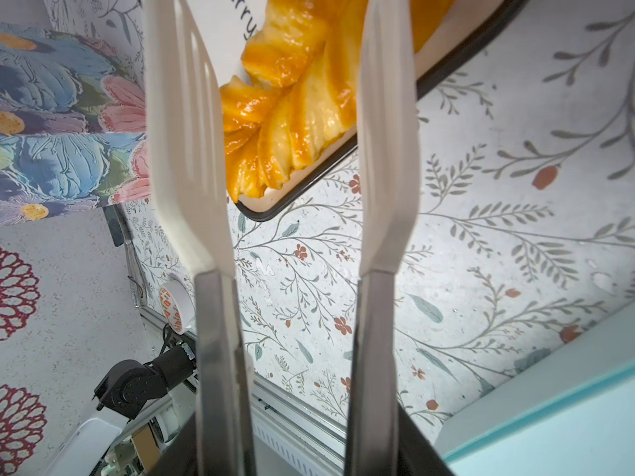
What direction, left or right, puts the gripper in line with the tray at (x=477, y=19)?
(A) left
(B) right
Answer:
B
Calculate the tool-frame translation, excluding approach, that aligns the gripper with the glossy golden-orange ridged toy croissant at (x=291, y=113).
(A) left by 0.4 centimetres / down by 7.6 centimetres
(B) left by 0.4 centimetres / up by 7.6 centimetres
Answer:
B
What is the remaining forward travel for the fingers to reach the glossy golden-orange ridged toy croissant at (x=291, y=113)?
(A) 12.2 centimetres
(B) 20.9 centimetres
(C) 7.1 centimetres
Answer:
A
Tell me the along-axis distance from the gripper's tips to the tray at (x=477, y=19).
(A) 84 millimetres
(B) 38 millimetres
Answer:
A
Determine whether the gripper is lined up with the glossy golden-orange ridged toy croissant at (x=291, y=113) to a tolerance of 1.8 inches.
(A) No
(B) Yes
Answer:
A
